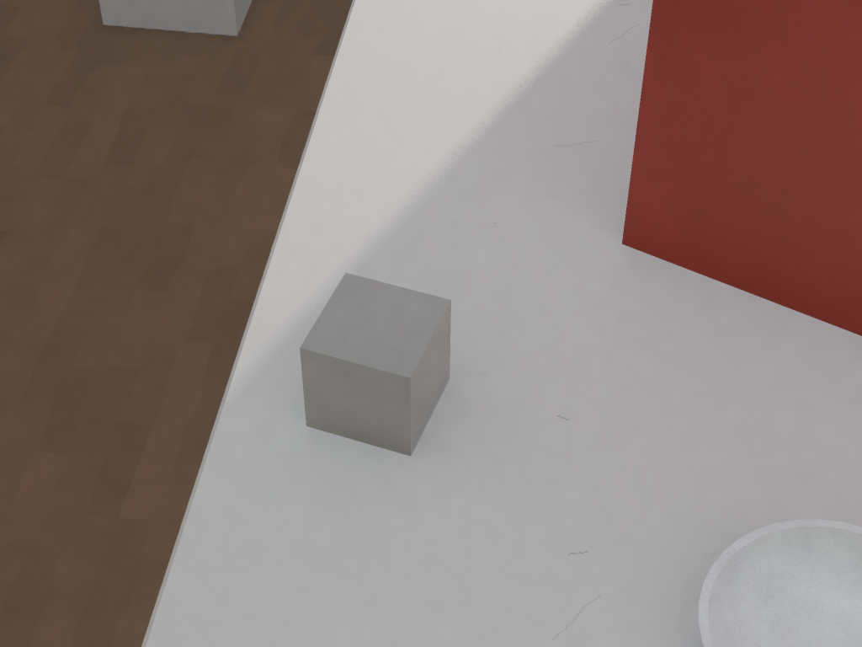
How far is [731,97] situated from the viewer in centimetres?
55.0

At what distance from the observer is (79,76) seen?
6.870ft

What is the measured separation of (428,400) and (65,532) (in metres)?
1.059

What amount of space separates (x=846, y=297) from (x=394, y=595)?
8.66 inches

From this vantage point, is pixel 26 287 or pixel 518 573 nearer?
pixel 518 573

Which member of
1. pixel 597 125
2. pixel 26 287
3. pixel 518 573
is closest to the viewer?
pixel 518 573

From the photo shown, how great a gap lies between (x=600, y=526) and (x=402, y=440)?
0.257 feet

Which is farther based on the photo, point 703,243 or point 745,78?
point 703,243

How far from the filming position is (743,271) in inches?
23.61

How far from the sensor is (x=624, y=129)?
684 millimetres

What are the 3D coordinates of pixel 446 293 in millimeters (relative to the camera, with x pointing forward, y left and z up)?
(604, -6, 12)

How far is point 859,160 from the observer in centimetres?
53.7

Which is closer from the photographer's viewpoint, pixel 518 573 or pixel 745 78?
pixel 518 573

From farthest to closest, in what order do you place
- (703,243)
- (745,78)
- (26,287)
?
(26,287) → (703,243) → (745,78)

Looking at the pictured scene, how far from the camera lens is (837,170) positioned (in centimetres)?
54.5

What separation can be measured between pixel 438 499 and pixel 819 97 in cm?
20.0

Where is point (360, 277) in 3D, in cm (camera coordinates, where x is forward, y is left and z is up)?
(54.9, 2.6, 1.7)

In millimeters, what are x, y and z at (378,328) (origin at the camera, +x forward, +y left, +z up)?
(529, 19, -2)

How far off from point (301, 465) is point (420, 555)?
6.0 cm

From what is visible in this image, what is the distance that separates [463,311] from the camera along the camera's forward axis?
59.7cm

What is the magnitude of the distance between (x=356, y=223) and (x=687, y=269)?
0.469 feet

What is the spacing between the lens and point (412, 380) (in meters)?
0.516

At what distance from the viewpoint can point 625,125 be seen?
2.250 ft
